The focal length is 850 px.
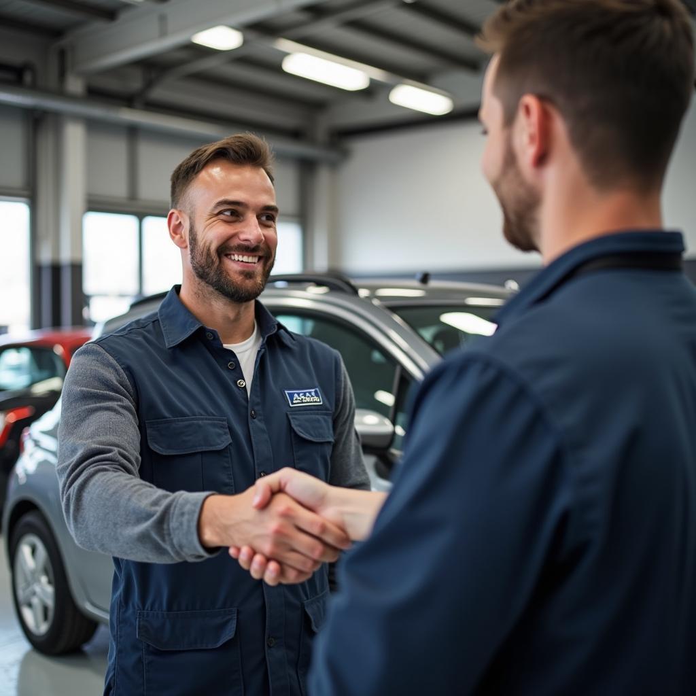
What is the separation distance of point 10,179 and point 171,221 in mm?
10148

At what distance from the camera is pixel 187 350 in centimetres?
192

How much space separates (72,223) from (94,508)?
10556 mm

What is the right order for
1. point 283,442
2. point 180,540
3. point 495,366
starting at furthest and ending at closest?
point 283,442, point 180,540, point 495,366

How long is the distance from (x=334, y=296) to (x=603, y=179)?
2.44 m

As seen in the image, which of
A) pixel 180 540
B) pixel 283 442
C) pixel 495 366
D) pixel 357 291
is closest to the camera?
pixel 495 366

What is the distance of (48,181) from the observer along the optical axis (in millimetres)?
11562

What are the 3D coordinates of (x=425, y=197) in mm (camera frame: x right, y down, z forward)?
(1308, -2531, 14352)

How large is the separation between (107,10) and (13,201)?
279 centimetres

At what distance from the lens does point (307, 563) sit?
1.47m

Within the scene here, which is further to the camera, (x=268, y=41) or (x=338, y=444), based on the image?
(x=268, y=41)

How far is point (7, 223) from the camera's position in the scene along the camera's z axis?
37.3ft

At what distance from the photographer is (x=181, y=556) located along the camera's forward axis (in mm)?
1489

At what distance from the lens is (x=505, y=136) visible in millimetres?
961

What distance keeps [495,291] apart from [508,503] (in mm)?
3073

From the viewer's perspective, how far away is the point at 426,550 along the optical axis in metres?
0.79

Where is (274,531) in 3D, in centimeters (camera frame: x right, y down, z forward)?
(-12, 31, 142)

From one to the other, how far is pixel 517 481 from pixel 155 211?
13.0 m

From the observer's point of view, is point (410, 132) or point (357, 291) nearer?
point (357, 291)

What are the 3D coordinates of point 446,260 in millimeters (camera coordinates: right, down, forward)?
(1635, -1444, 14117)

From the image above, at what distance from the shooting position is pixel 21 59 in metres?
11.3

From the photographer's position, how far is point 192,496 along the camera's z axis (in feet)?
4.89

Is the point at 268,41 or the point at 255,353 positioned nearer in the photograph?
the point at 255,353
